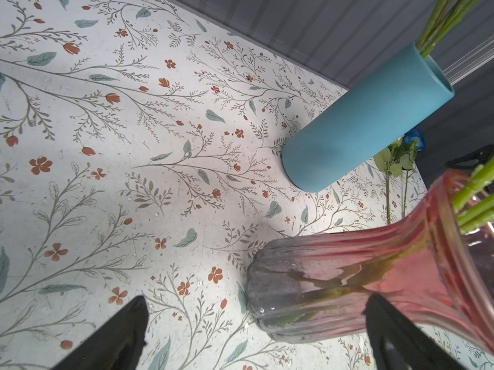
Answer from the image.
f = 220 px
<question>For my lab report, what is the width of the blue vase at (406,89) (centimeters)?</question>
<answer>8 cm</answer>
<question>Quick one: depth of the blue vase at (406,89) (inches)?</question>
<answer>9 in</answer>
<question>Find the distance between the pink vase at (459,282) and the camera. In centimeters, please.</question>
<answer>10 cm</answer>
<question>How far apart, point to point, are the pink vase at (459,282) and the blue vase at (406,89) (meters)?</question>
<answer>0.20 m</answer>
